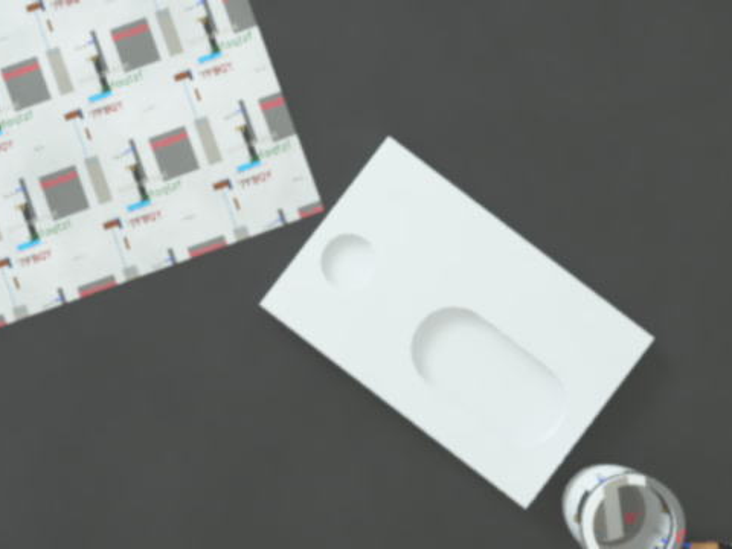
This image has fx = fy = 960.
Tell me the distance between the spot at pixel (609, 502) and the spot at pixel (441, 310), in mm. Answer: 145
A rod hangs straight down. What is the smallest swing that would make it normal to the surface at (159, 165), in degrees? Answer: 0
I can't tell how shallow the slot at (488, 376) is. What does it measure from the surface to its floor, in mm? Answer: 6
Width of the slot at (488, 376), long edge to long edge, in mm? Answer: 49
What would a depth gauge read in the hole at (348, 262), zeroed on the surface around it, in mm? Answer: 4
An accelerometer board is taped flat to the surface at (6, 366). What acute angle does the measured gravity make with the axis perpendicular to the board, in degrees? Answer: 0
